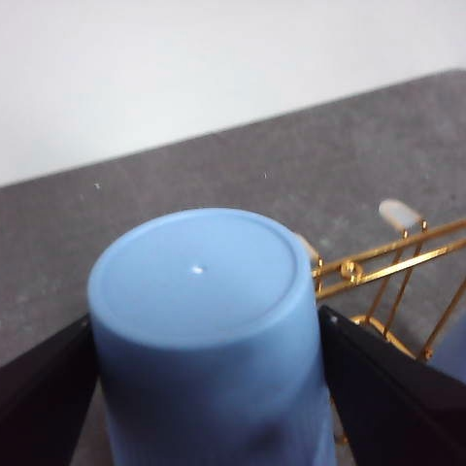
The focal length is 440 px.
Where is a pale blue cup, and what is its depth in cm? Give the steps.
Location: (201, 296)
Endpoints: (99, 360), (318, 329)
Size in pixels = sqrt((318 - 99)**2 + (360 - 329)**2) = 221 px
Actual size ~ 5.3 cm
Distance = focal length * actual size / size in pixels = 440 * 5.3 / 221 = 10.6 cm
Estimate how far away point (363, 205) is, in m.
0.534
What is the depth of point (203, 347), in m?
0.088
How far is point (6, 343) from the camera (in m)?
0.390
